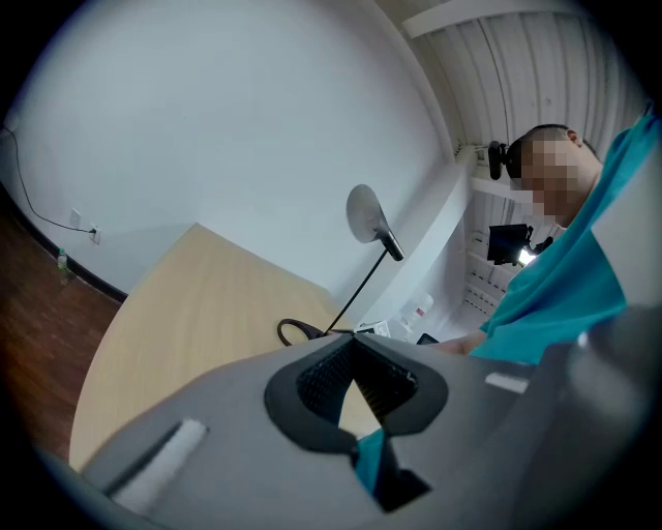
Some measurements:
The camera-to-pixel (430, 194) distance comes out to 1.29 meters.
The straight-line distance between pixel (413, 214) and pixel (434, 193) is 0.35 meters.
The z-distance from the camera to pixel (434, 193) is 1.28 meters.
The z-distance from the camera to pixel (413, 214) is 1.29 meters.
